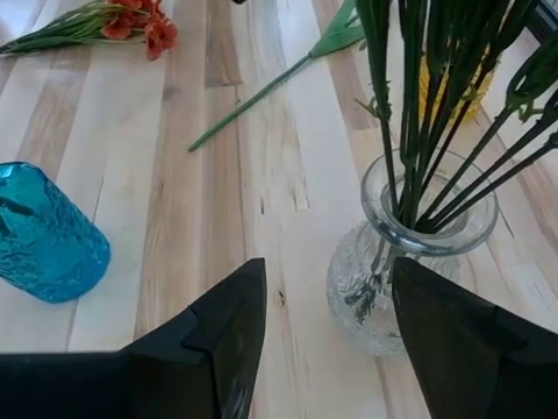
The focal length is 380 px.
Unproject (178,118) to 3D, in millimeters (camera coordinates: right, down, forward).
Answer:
(-98, -89, 375)

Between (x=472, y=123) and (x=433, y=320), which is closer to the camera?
(x=433, y=320)

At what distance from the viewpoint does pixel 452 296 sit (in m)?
0.078

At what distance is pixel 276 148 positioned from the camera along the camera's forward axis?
340mm

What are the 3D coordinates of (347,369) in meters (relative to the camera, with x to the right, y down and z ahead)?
(0.043, 0.100, 0.233)

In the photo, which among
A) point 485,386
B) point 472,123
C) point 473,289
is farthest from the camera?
point 472,123

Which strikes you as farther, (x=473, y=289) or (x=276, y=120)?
(x=276, y=120)

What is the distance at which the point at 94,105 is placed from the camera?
39.7 centimetres

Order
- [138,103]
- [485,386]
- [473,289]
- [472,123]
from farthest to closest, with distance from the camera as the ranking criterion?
[138,103] > [472,123] > [473,289] > [485,386]

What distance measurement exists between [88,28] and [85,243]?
312 millimetres

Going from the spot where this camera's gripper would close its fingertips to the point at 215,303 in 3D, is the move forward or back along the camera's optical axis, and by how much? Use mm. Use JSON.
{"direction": "back", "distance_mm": 32}

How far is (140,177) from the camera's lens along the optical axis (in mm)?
337

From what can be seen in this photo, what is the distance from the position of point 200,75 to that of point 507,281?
1.136 feet

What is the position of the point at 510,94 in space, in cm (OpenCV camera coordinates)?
(7.1, -3.5, 11.2)

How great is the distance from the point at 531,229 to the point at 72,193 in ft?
1.223

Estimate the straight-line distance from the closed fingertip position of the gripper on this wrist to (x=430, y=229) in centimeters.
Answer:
6.6

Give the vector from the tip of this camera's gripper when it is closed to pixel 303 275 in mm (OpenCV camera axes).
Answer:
(3, 27, 163)

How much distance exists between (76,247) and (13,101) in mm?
259

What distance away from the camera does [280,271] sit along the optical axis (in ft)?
0.899

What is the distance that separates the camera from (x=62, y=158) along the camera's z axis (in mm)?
358

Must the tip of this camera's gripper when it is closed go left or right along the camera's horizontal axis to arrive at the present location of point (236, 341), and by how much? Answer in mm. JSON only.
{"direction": "left", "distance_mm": 23}

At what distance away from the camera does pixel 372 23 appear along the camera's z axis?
0.102 metres

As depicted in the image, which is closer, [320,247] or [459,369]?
[459,369]

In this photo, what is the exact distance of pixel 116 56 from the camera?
1.454ft

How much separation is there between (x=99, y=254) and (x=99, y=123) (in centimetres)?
16.3

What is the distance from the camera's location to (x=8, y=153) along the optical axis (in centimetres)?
37.0

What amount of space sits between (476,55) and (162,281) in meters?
0.244
